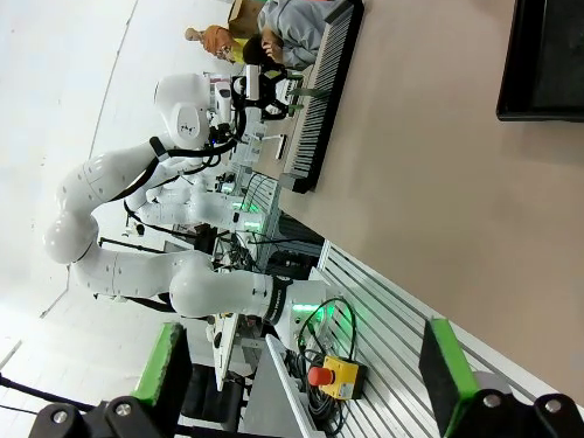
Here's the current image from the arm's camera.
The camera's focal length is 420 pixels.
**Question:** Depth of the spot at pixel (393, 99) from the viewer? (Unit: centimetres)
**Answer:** 62.8 cm.

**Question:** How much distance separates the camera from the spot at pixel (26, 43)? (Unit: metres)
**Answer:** 4.123 m.

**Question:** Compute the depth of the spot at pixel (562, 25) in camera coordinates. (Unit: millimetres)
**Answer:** 281 mm.

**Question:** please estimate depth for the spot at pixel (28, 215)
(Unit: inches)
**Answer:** 182.6 in.

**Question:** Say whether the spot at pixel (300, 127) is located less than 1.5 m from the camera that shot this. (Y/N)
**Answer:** Y.

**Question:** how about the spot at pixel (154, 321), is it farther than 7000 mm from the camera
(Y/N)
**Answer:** N.

